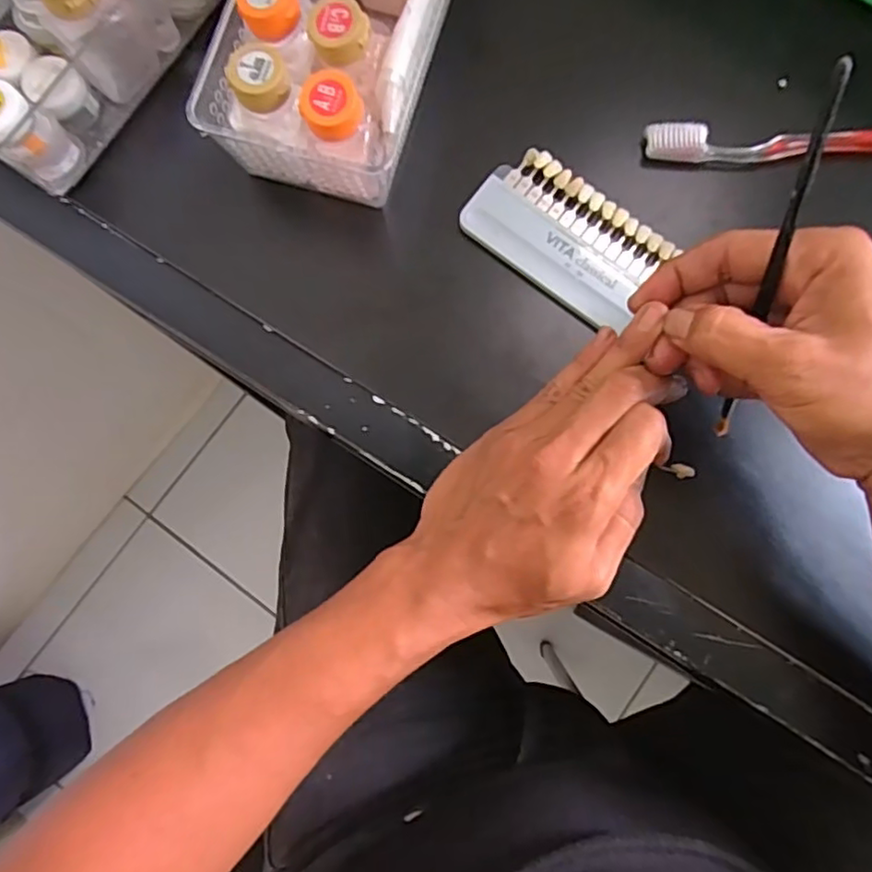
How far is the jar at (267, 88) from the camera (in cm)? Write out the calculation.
Edges: (258, 43), (267, 138)
Physical size parallel to the image plane ≈ 5.1 cm
Apparent size = sqrt((267 - 258)^2 + (138 - 43)^2) = 95 px
Focal length ≈ 630 px
Distance = focal length * physical size / apparent size = 630 * 5.1 / 95 = 33.8 cm
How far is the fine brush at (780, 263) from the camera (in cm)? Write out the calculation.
Edges: (849, 55), (717, 435)
Physical size parallel to the image plane ≈ 18.0 cm
Apparent size = sqrt((849 - 717)^2 + (435 - 55)^2) = 402 px
Distance = focal length * physical size / apparent size = 630 * 18.0 / 402 = 28.2 cm
